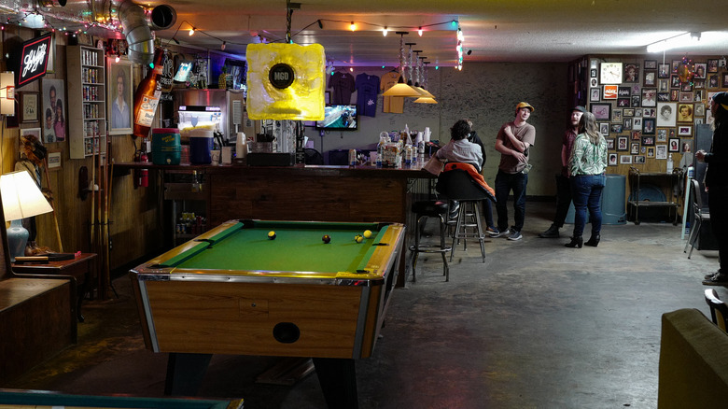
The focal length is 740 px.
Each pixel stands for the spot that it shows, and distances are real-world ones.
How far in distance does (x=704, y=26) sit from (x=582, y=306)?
3.69 m

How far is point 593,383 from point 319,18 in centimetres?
444

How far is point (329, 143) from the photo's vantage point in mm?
15344

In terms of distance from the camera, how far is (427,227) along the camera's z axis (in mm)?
10930

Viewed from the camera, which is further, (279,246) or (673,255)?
(673,255)

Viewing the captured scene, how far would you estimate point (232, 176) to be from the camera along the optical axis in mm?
6793

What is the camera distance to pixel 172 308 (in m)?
3.56

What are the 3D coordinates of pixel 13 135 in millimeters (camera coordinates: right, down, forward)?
(-2712, -531, 5703)

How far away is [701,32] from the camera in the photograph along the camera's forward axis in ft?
28.1

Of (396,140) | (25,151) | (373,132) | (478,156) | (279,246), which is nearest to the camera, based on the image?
(279,246)

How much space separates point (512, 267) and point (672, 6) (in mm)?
3089

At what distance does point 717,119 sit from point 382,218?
340 cm

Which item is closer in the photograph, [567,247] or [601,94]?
[567,247]

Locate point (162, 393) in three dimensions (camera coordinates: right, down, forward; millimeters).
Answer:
(-1161, 1091, 4254)

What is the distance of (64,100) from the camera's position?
656 cm

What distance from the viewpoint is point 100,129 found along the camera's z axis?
7.07 m

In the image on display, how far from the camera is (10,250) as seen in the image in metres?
5.47

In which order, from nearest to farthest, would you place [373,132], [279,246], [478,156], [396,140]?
[279,246] → [478,156] → [396,140] → [373,132]

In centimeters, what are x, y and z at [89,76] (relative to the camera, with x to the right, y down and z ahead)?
(-256, -120, 687)

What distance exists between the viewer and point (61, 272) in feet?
17.7

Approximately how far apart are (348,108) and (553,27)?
289 inches

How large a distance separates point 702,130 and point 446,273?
4620 millimetres

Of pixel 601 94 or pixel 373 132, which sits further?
pixel 373 132
